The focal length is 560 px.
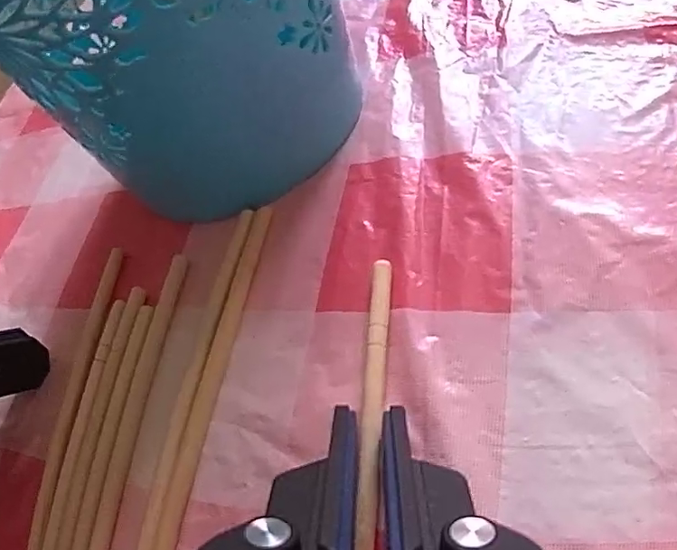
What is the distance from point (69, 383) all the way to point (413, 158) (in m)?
0.139

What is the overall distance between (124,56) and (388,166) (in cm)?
9.0

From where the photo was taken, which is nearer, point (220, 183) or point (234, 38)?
point (234, 38)

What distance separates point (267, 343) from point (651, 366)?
10.3cm

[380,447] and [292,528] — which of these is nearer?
[292,528]

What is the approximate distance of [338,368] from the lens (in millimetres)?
145

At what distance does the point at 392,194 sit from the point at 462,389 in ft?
0.224

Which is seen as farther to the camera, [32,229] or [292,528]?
[32,229]

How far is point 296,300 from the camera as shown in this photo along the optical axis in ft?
0.530

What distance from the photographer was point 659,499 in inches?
3.93

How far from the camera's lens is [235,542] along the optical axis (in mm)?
76

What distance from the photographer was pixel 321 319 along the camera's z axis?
155 mm

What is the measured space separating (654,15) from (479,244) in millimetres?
136

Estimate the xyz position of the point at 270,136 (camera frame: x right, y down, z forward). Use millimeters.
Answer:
(-21, -43, 169)

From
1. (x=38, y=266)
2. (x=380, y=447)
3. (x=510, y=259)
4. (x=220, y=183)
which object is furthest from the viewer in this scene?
(x=38, y=266)

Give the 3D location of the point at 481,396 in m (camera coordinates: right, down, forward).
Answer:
(0.034, 0.029, 0.128)

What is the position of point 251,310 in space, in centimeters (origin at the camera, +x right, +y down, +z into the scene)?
(-2.6, 1.0, 16.4)

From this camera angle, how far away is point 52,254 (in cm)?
21.4

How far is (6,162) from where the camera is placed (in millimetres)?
275

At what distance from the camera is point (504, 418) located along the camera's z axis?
123 millimetres

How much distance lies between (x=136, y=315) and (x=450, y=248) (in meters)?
0.104

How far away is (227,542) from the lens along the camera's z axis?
0.075m

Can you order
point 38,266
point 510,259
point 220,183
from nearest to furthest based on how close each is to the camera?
point 510,259 → point 220,183 → point 38,266
